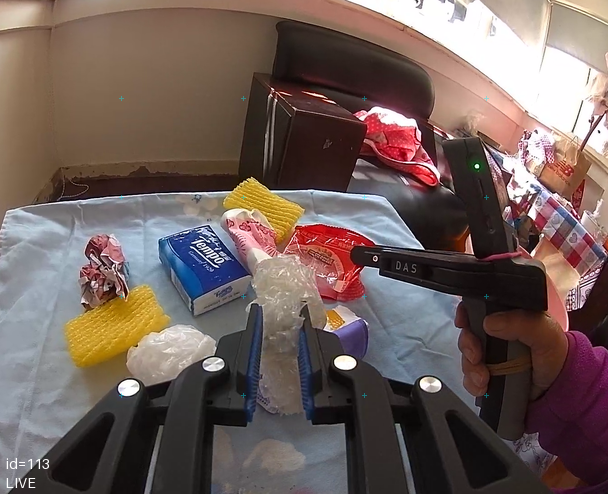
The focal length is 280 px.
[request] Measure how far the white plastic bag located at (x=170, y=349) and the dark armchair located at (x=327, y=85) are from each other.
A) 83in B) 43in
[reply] B
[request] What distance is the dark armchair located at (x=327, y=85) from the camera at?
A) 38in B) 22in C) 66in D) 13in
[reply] A
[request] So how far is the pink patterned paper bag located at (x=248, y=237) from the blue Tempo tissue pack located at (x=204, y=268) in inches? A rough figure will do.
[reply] 2in.
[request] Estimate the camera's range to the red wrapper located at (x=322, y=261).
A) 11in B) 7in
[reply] A
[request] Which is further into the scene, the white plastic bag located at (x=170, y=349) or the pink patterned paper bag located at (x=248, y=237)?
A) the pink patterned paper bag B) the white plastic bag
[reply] A
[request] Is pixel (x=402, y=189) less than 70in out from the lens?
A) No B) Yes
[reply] B
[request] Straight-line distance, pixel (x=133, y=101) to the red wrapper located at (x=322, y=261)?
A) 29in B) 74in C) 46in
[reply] C
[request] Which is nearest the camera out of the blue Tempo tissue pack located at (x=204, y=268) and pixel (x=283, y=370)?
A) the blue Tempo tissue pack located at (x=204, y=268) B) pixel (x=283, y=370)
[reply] B
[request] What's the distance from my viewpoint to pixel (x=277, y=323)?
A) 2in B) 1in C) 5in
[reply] C
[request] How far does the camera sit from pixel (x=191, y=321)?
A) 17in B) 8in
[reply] B
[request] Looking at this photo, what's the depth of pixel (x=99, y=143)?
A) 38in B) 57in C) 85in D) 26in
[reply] A
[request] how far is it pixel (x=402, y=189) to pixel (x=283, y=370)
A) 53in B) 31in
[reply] B
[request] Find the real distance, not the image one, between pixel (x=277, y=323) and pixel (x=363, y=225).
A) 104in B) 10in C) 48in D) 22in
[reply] B
